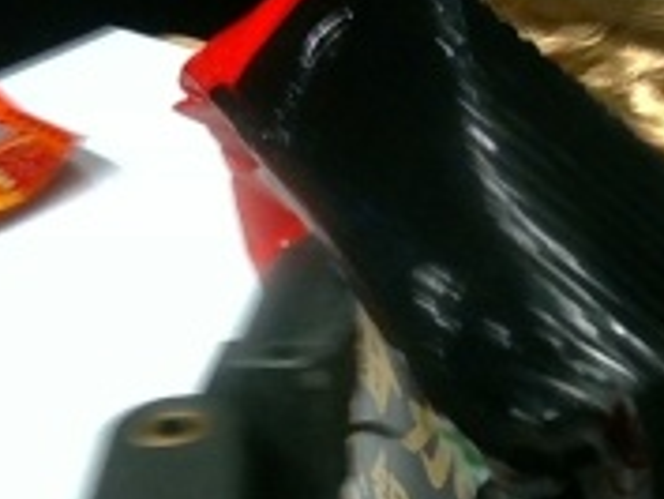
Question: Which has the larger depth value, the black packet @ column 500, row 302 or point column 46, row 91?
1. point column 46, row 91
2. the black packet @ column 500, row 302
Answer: 1

